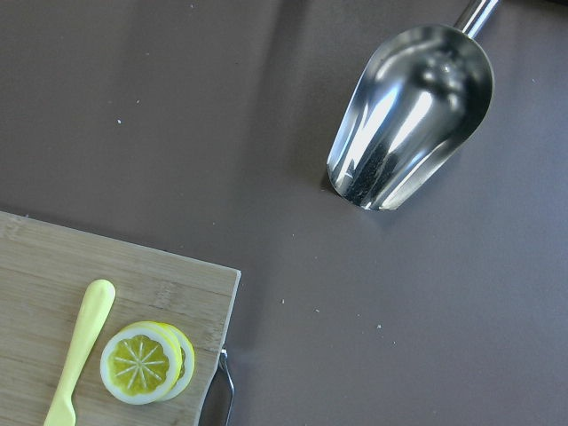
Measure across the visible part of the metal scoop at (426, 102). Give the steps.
True span ≈ 10.0 cm
Endpoints: (363, 71), (477, 128)
Span in the image = sqrt((477 - 363)^2 + (128 - 71)^2) = 127 px
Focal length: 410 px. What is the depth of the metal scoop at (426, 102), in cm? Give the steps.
Distance = focal length * true span / span in the image = 410 * 10.0 / 127 = 32.3 cm
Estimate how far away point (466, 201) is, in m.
0.343
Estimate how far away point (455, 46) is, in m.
0.309
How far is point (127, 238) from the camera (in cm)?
34.4
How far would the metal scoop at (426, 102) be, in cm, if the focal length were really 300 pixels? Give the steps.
Distance = focal length * true span / span in the image = 300 * 10.0 / 127 = 23.6 cm
